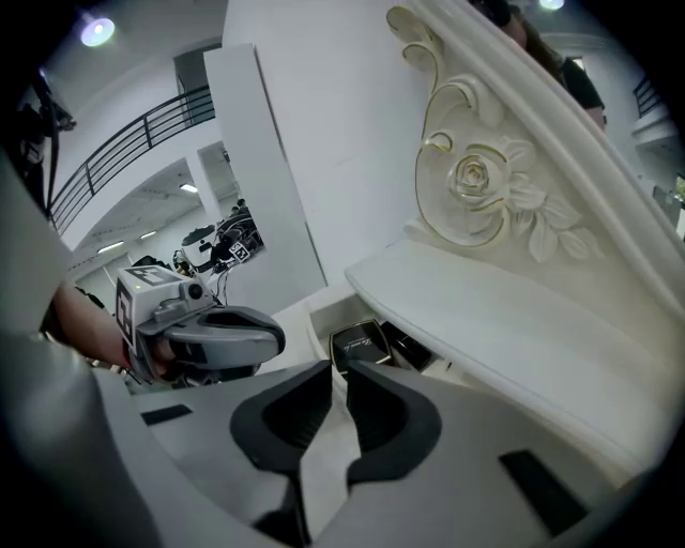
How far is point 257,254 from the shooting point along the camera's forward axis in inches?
31.37

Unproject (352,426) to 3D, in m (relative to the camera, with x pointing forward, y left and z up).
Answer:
(0.136, -0.011, -0.156)

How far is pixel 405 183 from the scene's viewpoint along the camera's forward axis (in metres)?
0.244

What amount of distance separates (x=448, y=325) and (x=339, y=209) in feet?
1.483

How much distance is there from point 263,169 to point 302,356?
2.654 feet

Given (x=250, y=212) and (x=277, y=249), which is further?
(x=277, y=249)

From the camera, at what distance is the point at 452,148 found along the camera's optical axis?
125mm

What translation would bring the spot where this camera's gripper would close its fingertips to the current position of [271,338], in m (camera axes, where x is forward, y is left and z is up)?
(0.011, 0.049, 0.006)

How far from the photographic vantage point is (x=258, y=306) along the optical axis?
0.859 meters

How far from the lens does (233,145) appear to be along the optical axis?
1.709ft

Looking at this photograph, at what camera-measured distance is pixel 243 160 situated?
57.1 cm

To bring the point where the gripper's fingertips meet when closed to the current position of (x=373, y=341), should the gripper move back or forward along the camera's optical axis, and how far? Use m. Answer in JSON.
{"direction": "forward", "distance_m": 0.080}

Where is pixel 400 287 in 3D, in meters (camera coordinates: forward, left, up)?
(0.166, -0.062, -0.009)

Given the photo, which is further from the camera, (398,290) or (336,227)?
(336,227)

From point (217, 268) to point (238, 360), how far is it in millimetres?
913

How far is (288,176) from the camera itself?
2.278ft

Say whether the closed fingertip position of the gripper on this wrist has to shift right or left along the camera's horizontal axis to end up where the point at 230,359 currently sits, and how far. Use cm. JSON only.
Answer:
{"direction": "left", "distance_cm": 8.1}

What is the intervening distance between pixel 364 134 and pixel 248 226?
0.825 metres

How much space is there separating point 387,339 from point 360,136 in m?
0.373

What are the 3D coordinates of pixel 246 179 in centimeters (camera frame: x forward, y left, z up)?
(61.5, 44.0, 46.0)

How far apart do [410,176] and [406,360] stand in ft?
0.893

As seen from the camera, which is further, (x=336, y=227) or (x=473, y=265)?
(x=336, y=227)

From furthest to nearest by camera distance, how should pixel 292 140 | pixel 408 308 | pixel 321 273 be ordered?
pixel 321 273 > pixel 292 140 > pixel 408 308

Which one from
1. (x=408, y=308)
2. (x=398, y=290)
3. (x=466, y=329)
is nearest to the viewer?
(x=466, y=329)

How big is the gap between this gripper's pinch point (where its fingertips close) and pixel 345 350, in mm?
85

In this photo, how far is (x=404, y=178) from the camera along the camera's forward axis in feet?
0.791

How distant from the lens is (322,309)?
0.208 meters
